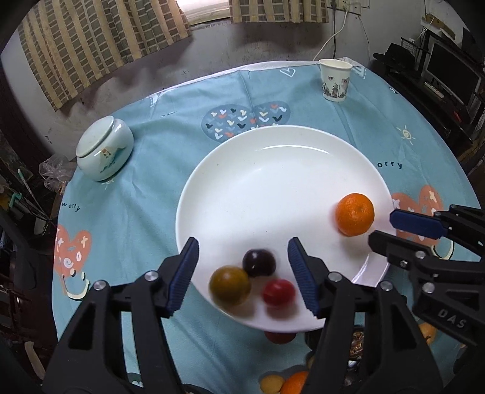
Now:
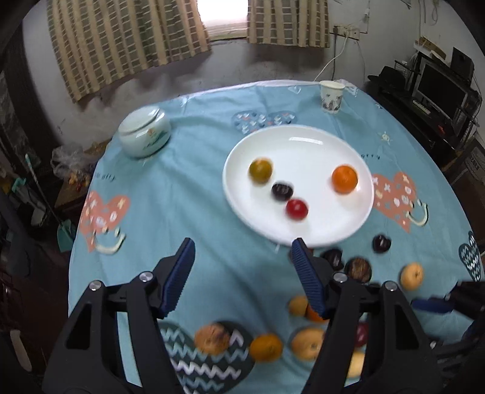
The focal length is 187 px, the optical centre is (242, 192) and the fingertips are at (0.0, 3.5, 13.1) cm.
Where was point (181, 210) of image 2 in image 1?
[137, 256]
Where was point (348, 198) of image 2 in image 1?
[360, 239]
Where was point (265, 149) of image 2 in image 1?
[239, 166]
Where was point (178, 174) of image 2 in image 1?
[134, 206]
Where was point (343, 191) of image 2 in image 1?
[353, 234]
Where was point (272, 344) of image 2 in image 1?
out of view
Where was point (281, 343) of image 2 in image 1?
out of view
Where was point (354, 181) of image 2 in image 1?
[368, 221]
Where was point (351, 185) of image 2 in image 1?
[364, 228]
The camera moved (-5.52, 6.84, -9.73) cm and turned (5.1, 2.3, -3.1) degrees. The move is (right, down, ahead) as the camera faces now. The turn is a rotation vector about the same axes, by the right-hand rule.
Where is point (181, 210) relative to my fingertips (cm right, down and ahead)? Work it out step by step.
Same point in image 1: (137, 256)
Lens distortion: too large to triangulate
Estimated depth ≈ 29.6 cm
Right of the camera ≈ -10.0 cm
Down from the camera ≈ 2.9 cm
Offset = (right, down, depth) - fingertips = (-10.0, 2.9, 29.6) - (0.0, 3.5, 13.1) = (-10.0, -0.6, 16.5) cm
Between the fingers? no
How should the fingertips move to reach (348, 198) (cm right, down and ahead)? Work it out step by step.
Same point in image 1: (360, 239)
Lens distortion: too large to triangulate
Estimated depth ≈ 27.7 cm
Right of the camera ≈ 17.8 cm
Down from the camera ≈ 0.9 cm
Offset = (right, down, depth) - fingertips = (17.8, 0.9, 27.7) - (0.0, 3.5, 13.1) = (17.8, -2.6, 14.6) cm
Between the fingers? no
